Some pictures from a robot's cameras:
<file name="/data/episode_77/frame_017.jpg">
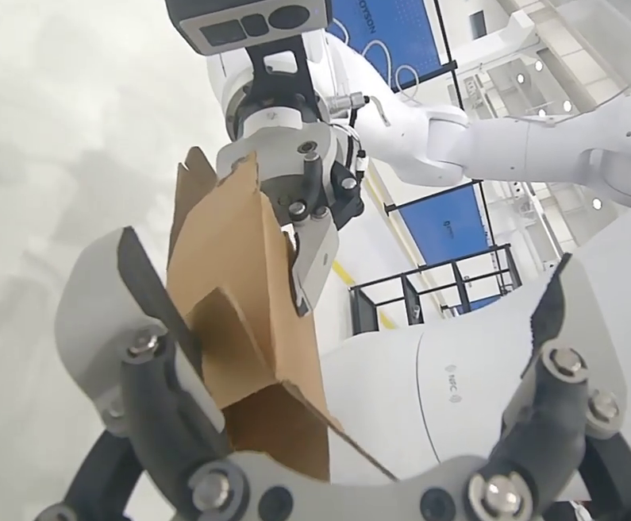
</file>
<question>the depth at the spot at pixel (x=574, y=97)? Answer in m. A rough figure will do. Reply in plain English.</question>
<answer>The range from the camera to the spot at pixel (x=574, y=97) is 4.6 m.</answer>
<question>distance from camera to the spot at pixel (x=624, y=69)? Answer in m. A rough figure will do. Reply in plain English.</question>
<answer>From the viewpoint of this photo, the spot at pixel (x=624, y=69) is 4.0 m away.</answer>
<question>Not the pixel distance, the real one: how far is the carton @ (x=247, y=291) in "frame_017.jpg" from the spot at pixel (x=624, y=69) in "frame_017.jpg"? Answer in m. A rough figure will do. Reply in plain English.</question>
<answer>The segment joining the carton @ (x=247, y=291) in "frame_017.jpg" and the spot at pixel (x=624, y=69) in "frame_017.jpg" has a length of 5.9 m.</answer>
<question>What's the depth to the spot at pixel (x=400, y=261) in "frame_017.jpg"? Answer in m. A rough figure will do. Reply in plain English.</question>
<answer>The spot at pixel (x=400, y=261) in "frame_017.jpg" is at a depth of 4.2 m.</answer>
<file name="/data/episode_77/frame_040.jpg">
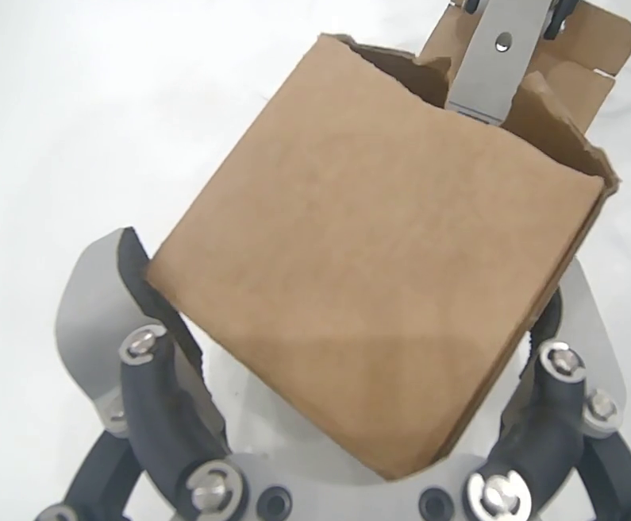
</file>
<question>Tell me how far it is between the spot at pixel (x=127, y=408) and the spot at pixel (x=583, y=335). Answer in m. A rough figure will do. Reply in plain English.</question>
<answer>The spot at pixel (x=127, y=408) and the spot at pixel (x=583, y=335) are 0.1 m apart.</answer>
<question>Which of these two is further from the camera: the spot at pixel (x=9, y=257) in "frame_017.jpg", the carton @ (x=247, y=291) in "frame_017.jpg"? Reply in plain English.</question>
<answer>Comparing the spot at pixel (x=9, y=257) in "frame_017.jpg" with the carton @ (x=247, y=291) in "frame_017.jpg", the object at greater depth is the spot at pixel (x=9, y=257) in "frame_017.jpg".</answer>
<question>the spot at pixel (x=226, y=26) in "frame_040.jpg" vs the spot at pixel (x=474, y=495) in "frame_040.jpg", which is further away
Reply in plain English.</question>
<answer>Of the pair the spot at pixel (x=226, y=26) in "frame_040.jpg" and the spot at pixel (x=474, y=495) in "frame_040.jpg", the one farther out is the spot at pixel (x=226, y=26) in "frame_040.jpg".</answer>
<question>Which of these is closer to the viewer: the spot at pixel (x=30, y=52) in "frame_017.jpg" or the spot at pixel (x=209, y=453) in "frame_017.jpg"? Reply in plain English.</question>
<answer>Between the spot at pixel (x=209, y=453) in "frame_017.jpg" and the spot at pixel (x=30, y=52) in "frame_017.jpg", the nearer to the camera turns out to be the spot at pixel (x=209, y=453) in "frame_017.jpg".</answer>
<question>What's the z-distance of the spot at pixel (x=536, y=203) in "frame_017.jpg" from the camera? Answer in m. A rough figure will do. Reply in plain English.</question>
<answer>In camera coordinates, the spot at pixel (x=536, y=203) in "frame_017.jpg" has a depth of 5.0 m.</answer>
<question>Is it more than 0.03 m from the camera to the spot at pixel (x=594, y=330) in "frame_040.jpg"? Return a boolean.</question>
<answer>True</answer>
